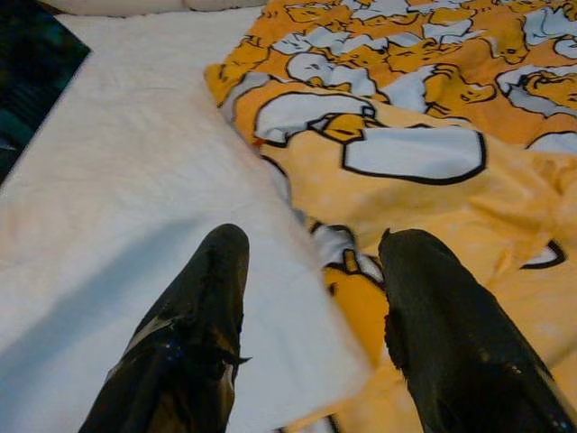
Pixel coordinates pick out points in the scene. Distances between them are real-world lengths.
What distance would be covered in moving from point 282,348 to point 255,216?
0.484ft

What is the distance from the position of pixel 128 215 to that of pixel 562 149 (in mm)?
476

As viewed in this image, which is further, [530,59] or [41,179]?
[530,59]

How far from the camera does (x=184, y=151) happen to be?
19.05 inches

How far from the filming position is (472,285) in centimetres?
7.1

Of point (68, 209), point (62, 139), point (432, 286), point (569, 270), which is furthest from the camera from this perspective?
point (62, 139)

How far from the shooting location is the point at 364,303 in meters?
0.271

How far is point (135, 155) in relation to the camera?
0.484 meters

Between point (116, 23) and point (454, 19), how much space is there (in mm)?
858

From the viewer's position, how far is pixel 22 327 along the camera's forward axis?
0.987 feet

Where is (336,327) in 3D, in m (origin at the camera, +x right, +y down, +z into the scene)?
(0.039, 0.086, 0.274)

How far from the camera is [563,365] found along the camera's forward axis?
0.196m

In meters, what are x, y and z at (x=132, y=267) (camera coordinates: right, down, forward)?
(-0.141, 0.050, 0.338)

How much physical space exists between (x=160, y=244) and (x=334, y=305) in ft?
0.589

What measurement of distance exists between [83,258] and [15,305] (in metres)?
0.063

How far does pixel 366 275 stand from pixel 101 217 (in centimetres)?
28.6

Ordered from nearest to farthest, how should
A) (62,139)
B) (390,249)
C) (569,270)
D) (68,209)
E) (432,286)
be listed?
1. (432,286)
2. (390,249)
3. (569,270)
4. (68,209)
5. (62,139)

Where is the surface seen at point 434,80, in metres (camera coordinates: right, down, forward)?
(0.213, -0.189, 0.520)

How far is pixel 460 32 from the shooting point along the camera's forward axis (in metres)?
0.726

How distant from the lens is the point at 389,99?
1.571ft

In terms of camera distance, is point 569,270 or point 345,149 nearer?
point 569,270

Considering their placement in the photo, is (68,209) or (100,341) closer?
(100,341)

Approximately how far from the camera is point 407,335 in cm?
8.1
